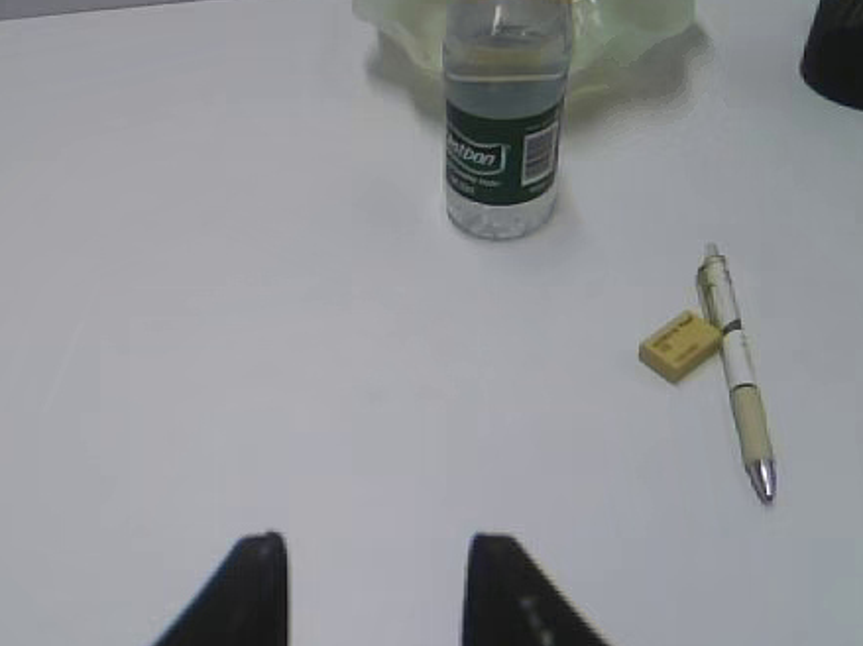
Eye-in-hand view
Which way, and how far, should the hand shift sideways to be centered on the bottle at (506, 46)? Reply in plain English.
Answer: The side offset from the fingertips to the bottle at (506, 46) works out to 0.064 m to the right.
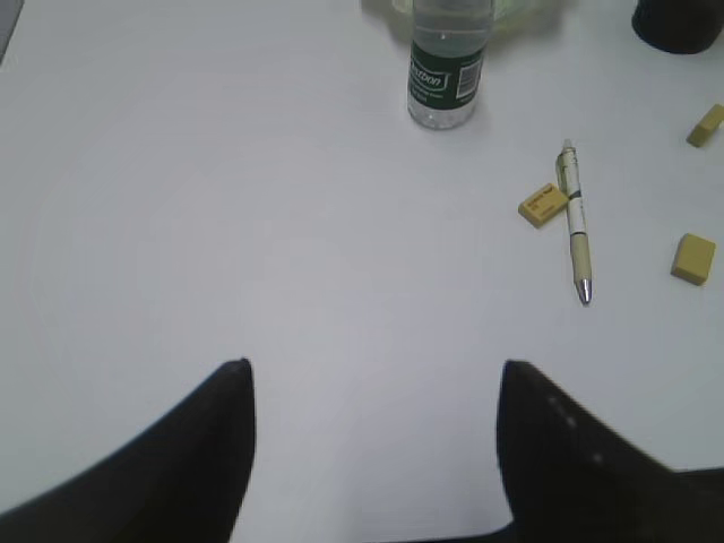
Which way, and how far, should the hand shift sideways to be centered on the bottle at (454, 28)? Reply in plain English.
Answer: The side offset from the fingertips to the bottle at (454, 28) works out to 0.060 m to the right.
